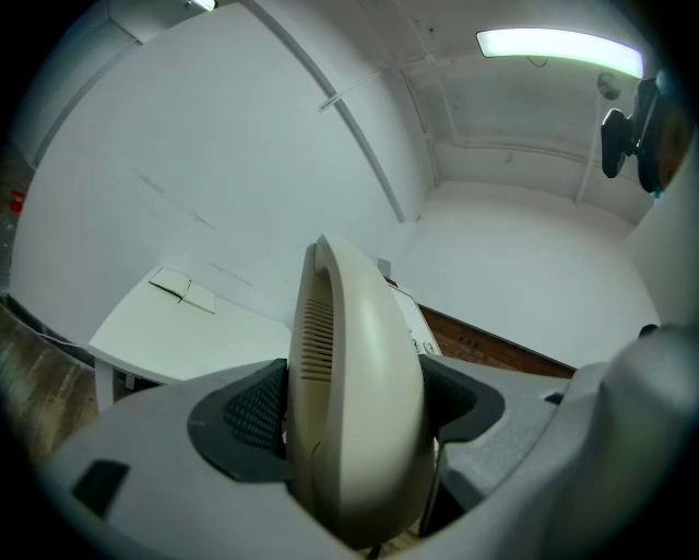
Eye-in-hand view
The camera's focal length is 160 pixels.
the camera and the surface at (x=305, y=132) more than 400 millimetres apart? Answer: yep
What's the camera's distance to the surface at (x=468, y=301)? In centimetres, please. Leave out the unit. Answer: 119.7
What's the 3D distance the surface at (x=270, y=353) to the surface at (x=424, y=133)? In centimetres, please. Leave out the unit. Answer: 243.8
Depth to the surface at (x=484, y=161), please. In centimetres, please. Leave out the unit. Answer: 135.0
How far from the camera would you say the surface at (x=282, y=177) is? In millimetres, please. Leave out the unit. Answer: 802
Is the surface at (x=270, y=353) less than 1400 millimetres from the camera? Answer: yep
